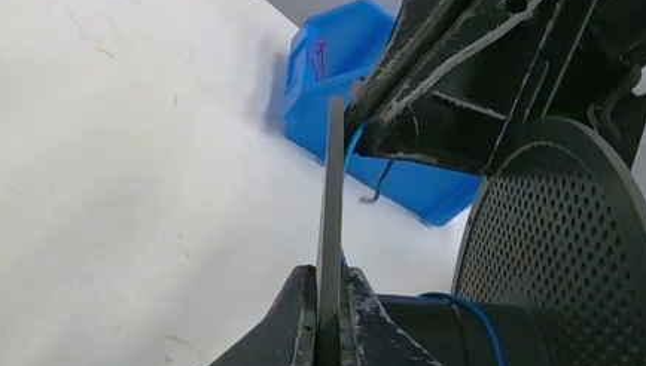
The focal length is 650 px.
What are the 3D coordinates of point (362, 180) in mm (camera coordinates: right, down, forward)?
(41, -2, 671)

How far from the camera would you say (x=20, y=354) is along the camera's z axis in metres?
0.345

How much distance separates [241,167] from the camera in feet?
1.870

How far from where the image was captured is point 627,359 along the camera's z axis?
0.467 ft

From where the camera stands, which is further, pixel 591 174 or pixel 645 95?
pixel 645 95

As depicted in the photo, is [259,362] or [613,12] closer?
[259,362]

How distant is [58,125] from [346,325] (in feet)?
1.366

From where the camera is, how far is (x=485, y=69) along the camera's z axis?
25.3cm

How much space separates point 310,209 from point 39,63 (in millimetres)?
252

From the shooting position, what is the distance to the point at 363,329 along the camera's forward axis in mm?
101

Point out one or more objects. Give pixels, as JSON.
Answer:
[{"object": "thin blue cable", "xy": [499, 359]}]

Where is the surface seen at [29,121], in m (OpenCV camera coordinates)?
(-0.203, -0.043, 0.453)

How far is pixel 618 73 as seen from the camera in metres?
0.340

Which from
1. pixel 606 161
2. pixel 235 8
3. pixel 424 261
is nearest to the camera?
pixel 606 161

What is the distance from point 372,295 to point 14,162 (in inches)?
14.53

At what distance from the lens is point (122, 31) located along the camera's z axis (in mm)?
586

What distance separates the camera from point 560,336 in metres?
0.174

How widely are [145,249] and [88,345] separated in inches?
3.44
